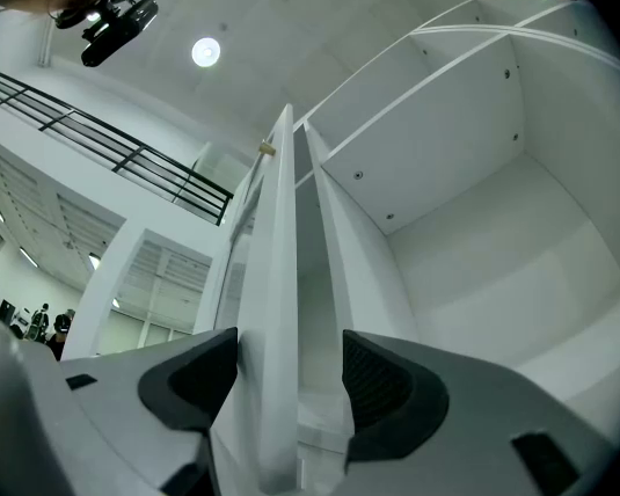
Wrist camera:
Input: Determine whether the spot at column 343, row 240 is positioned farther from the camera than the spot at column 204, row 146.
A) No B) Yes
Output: A
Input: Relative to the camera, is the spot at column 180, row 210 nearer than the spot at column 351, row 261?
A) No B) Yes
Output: A
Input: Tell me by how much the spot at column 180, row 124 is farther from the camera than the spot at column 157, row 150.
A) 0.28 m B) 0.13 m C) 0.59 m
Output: C
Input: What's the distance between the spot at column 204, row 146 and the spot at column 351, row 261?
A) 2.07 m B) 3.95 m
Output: B
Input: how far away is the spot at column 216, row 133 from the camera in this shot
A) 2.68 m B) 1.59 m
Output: A
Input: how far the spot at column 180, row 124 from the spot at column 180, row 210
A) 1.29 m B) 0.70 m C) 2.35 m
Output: C
